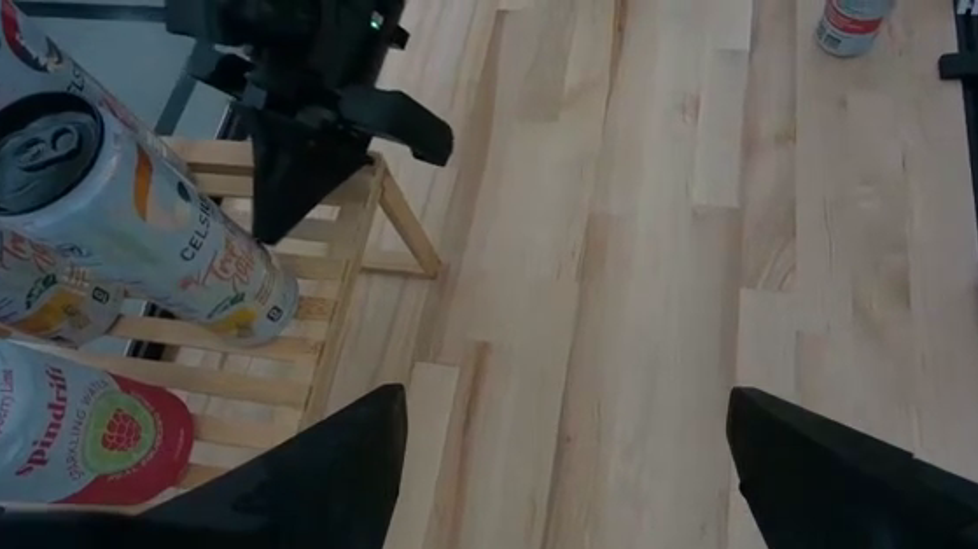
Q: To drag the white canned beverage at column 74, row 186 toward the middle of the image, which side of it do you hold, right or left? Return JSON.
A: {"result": "right"}
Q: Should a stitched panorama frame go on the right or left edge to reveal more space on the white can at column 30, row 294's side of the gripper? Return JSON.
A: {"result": "left"}
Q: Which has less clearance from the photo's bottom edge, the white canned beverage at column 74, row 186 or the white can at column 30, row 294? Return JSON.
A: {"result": "the white can"}
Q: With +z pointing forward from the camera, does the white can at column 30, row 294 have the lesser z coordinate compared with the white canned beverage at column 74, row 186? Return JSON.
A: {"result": "no"}
